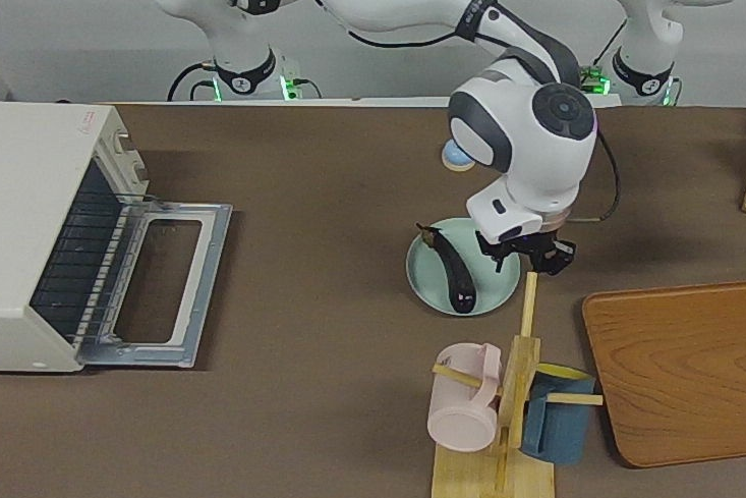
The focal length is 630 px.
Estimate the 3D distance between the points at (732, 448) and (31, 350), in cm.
94.6
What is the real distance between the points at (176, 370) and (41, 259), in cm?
23.9
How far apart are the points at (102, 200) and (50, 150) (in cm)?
15.8
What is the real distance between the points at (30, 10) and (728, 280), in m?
1.880
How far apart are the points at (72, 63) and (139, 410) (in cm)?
140.5
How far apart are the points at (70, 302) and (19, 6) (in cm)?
119.1
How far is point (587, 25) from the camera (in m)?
1.843
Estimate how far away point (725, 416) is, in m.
0.885
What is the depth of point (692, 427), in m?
0.877
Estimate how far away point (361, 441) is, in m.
0.864
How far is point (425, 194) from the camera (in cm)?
111.8
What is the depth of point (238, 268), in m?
1.023
